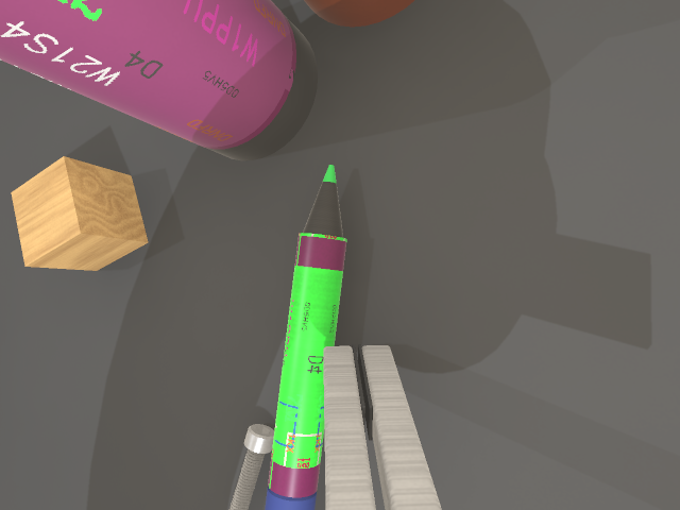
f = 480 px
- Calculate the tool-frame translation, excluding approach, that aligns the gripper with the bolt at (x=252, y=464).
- 3.3 centimetres to the left, 3.8 centimetres down
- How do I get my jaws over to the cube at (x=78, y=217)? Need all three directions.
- 9.2 centimetres to the left, 3.6 centimetres up, 3.6 centimetres forward
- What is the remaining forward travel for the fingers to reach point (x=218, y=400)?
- 2.3 centimetres
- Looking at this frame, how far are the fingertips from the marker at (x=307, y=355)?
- 1.4 centimetres
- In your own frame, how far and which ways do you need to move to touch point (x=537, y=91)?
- 5.1 centimetres to the right, 7.5 centimetres up, 1.1 centimetres forward
